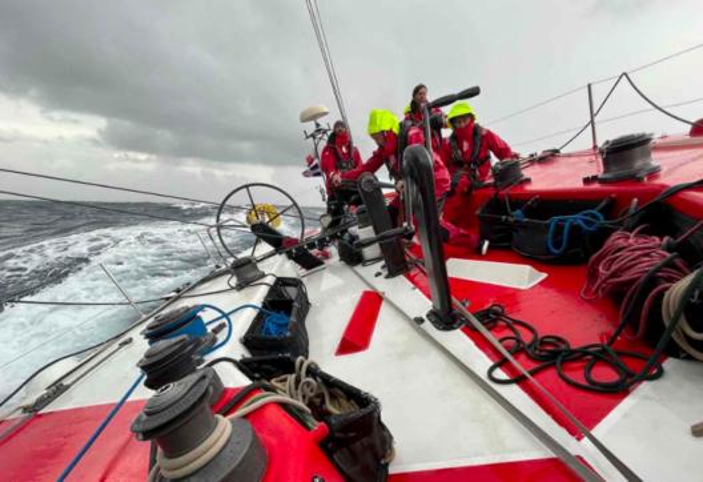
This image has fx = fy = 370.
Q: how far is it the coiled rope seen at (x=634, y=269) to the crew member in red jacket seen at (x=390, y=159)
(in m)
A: 2.62 meters
